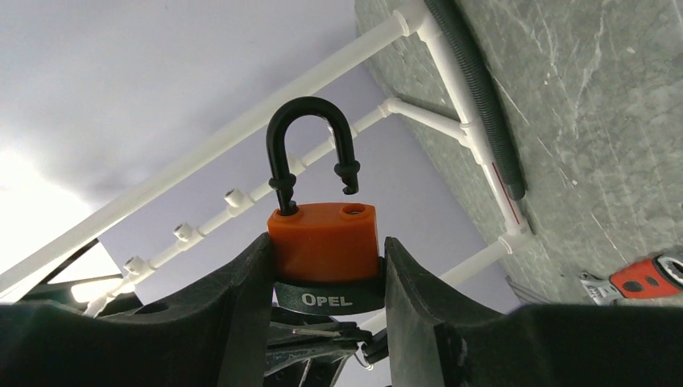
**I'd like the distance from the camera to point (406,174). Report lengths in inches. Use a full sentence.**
The depth of point (406,174) is 36 inches.

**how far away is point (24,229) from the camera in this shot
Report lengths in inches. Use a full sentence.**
From the lens, point (24,229) is about 30 inches away.

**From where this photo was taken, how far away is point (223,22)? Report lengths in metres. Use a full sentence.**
The estimated depth of point (223,22) from the camera is 0.54 metres.

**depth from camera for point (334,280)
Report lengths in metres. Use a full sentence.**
Looking through the camera, point (334,280) is about 0.14 metres away.

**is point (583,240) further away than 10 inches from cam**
Yes

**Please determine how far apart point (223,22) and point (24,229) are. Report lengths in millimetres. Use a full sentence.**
From point (223,22) to point (24,229) it is 668 millimetres.

